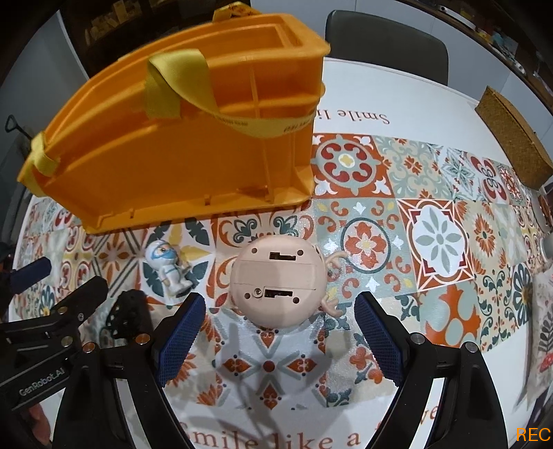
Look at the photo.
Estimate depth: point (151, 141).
It's roughly 10.6cm from the lens.
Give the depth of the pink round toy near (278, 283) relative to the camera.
Depth: 14.1cm.
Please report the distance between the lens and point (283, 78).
Estimated at 8.2cm.
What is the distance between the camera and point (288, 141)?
About 13.3cm from the camera.
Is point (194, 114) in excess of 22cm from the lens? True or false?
False
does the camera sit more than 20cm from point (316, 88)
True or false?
False
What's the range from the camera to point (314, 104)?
The depth is 9.9cm.
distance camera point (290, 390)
Looks like 14.2cm.
